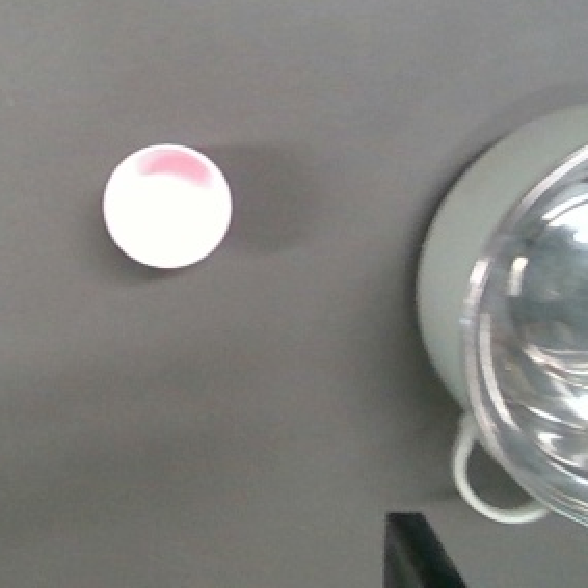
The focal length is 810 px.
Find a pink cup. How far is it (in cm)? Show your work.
Location: (167, 206)
Opposite edges: (102, 207), (231, 207)
Size in pixels = 231 - 102 = 129 px
Physical size ≈ 8.6 cm
Distance = focal length × physical size / size in pixels = 810 × 8.6 / 129 = 54.0 cm
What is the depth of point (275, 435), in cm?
60.0
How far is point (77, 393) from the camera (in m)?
0.601
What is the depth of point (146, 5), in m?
0.543
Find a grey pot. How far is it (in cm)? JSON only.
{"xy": [453, 279], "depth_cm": 48.6}
